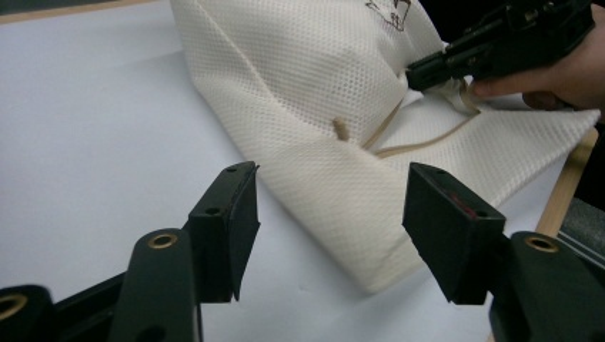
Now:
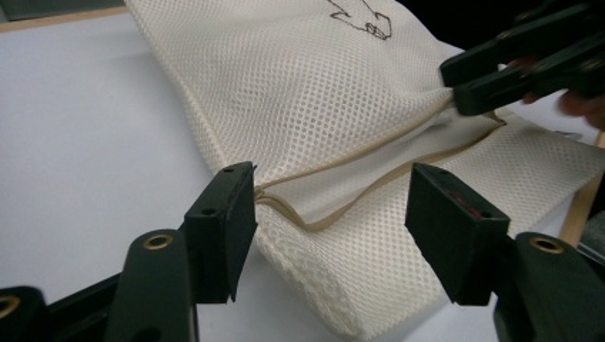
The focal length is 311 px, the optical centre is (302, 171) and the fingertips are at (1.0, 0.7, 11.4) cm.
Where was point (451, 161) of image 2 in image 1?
[440, 147]
